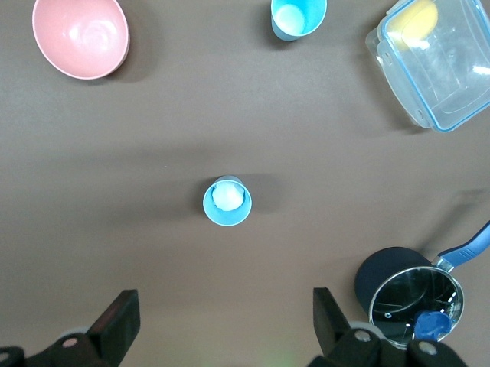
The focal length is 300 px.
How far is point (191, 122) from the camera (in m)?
0.52
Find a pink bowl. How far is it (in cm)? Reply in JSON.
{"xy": [82, 34], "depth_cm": 46.2}
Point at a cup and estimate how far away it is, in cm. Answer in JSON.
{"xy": [233, 217], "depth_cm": 50.3}
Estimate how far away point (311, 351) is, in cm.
64.4
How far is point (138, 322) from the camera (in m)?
0.15
